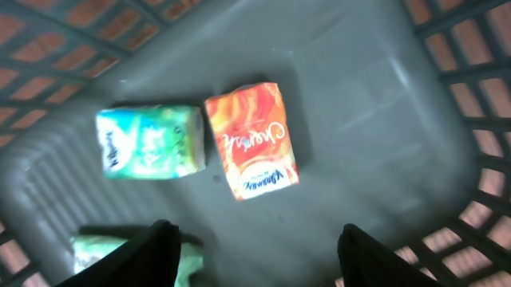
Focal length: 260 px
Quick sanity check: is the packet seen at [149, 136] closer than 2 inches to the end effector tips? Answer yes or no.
No
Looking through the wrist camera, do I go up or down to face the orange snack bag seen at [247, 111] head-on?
up
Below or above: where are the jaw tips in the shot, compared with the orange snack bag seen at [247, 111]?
Below
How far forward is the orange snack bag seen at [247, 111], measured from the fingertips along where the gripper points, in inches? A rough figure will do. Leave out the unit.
4
